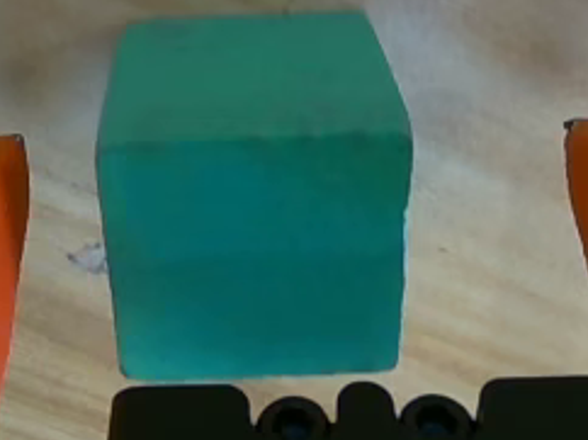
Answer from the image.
I'd like the distance from the camera to the green cube.
a: 18.6 cm b: 12.6 cm c: 8.5 cm d: 5.8 cm
b
Would the green cube make it through a 2 cm-wide passage?
a: No b: Yes
a
